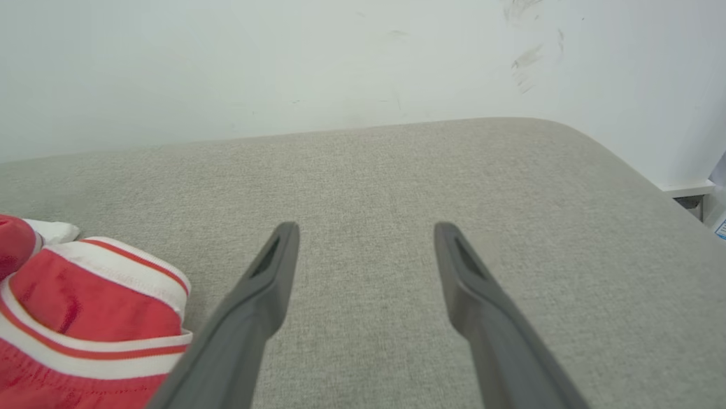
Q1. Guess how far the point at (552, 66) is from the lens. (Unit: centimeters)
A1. 56.3

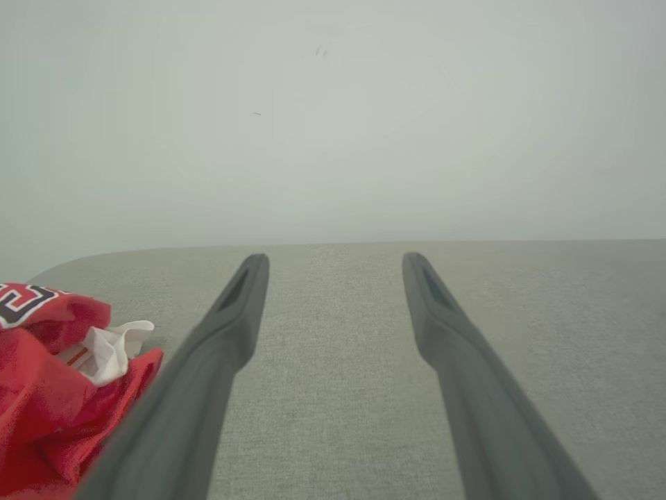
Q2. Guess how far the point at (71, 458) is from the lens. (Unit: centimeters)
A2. 19.6

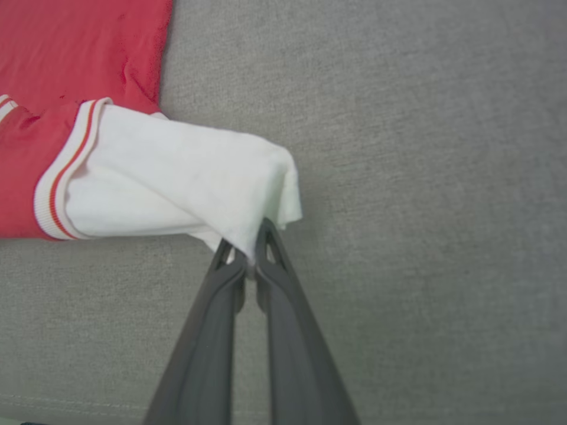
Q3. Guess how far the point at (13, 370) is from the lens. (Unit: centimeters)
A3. 15.3

